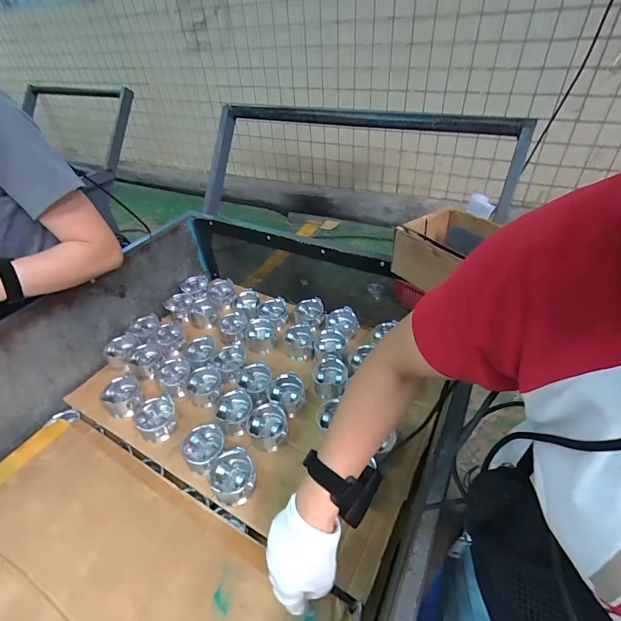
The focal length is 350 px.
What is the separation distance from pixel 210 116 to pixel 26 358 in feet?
7.574

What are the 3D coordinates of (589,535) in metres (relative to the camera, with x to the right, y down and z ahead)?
(0.159, 0.128, 0.201)

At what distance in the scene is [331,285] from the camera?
5.573 feet

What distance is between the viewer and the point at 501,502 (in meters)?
0.316

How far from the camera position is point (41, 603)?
1.565 feet

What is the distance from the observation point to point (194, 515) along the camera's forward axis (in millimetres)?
554

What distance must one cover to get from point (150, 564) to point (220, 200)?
242.3 cm

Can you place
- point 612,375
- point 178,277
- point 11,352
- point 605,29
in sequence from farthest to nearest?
1. point 605,29
2. point 178,277
3. point 11,352
4. point 612,375

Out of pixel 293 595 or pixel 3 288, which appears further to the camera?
pixel 3 288

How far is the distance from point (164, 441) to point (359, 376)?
18.11 inches

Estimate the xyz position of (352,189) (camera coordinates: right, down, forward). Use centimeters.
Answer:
(28.4, -82.0, 239.3)

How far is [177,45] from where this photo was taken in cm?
225.9

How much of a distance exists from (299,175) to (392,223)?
86.4 cm

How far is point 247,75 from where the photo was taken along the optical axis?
6.658 feet

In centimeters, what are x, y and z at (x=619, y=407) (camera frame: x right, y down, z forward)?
(15.3, 4.8, 17.4)

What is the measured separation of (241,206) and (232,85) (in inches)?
29.25

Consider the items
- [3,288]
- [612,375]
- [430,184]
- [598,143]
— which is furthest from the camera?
[430,184]

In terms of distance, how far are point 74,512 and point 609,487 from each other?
690mm

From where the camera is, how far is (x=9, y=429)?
0.683 meters

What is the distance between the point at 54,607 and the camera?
1.557ft

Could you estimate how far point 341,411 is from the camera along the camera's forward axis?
0.401m

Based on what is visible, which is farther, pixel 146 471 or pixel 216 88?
pixel 216 88

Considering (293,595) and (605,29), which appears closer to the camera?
(293,595)
